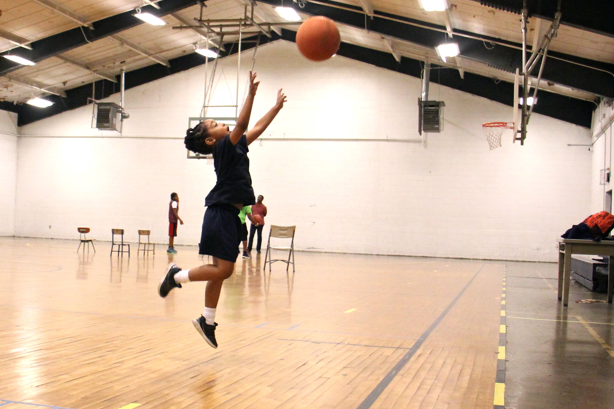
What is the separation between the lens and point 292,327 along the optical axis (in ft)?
18.8

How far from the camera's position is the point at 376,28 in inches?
670

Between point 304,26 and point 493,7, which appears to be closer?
point 304,26

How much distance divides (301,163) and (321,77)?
3.01m

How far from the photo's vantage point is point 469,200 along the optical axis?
69.6ft

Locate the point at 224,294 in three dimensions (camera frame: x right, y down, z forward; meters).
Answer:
(-1.05, 1.14, 8.09)

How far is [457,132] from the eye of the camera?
21.3 metres

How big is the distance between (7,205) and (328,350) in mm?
23432

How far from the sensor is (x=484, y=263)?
1930cm

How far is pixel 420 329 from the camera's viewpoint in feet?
19.7

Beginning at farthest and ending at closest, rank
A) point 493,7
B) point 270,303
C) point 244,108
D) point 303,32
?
point 493,7 > point 270,303 > point 303,32 > point 244,108

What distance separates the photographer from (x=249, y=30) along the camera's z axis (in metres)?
20.7

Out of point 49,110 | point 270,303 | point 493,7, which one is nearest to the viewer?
point 270,303

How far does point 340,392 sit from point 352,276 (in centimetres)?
856

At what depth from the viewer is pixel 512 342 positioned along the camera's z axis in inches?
220

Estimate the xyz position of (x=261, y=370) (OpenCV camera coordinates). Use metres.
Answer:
(-0.28, 1.02, 3.97)

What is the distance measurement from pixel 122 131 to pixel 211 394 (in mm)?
21482

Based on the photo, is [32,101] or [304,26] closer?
[304,26]

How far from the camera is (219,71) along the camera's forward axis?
2303 centimetres

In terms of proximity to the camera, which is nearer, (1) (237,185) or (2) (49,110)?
(1) (237,185)

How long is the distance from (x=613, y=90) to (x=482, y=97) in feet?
19.5

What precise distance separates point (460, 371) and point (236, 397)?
161cm

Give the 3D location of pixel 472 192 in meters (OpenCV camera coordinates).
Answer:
(5.13, -0.38, 21.16)
